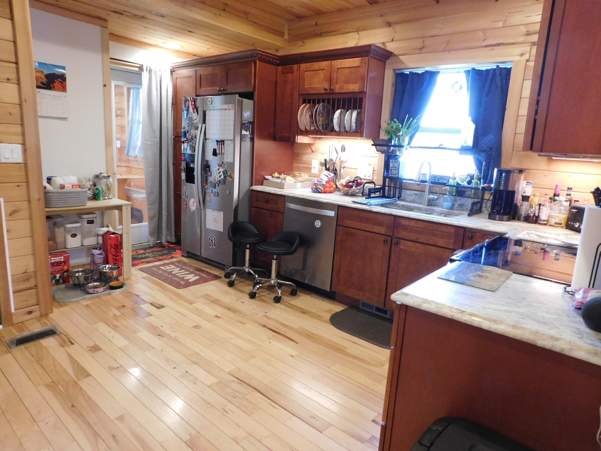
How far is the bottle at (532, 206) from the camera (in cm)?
271.9
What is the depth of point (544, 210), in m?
2.634
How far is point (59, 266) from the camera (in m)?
3.508
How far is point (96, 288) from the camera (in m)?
3.411
